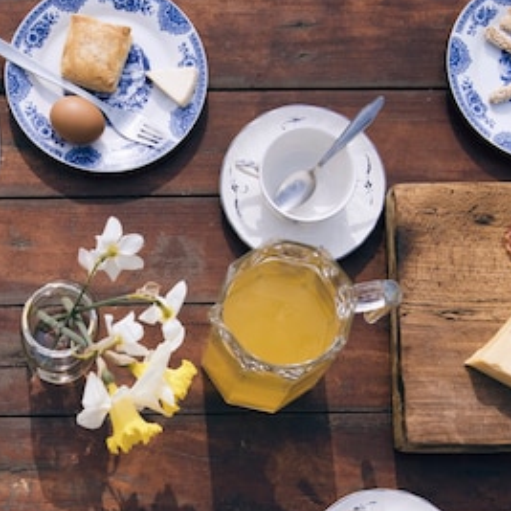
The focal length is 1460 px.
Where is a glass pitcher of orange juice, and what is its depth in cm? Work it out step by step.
Pixel: (284, 322)
Edges: (213, 381), (345, 274)
Span in pixels = √((345 - 213)² + (381 - 274)²) = 170 px
Real span ≈ 14.7 cm
Distance = focal length · real span / span in pixels = 1460 · 14.7 / 170 = 126.2 cm
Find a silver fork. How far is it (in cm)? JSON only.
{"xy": [111, 111], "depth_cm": 136.6}
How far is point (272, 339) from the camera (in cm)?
126.9
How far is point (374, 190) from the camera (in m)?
1.350
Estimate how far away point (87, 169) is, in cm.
135.7
